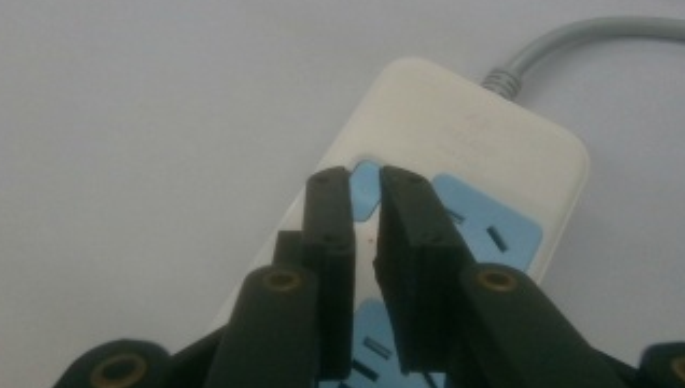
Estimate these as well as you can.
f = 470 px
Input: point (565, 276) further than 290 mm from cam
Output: No
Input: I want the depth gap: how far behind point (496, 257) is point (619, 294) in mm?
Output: 29 mm
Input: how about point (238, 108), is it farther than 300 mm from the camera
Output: No
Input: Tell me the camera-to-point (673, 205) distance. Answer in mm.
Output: 169 mm
